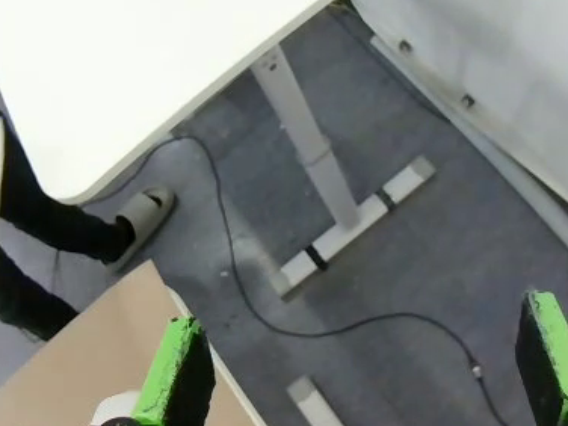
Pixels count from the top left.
Q: From where the camera is, is the spot at pixel column 260, row 278 the more distant one compared to the spot at pixel column 62, row 342? Answer yes or no.
A: Yes.
Q: Which would the camera see as farther away: the spot at pixel column 521, row 0 or the spot at pixel column 475, row 203? Answer in a sentence.
A: I'd go with the spot at pixel column 475, row 203.
Q: Find the distance between the spot at pixel column 83, row 251 and the camera. Tell me briefly.
A: 4.4 ft, roughly.
Q: Estimate depth: the spot at pixel column 381, row 271. Tell me briefly.
A: Maybe 4.3 ft.
Q: Depth of the spot at pixel column 366, row 130 from the viewer? Answer in a sentence.
A: That's 4.8 ft.
Q: how far the spot at pixel column 366, row 130 from the spot at pixel column 62, row 342
Tell me briefly.
A: About 3.7 ft.
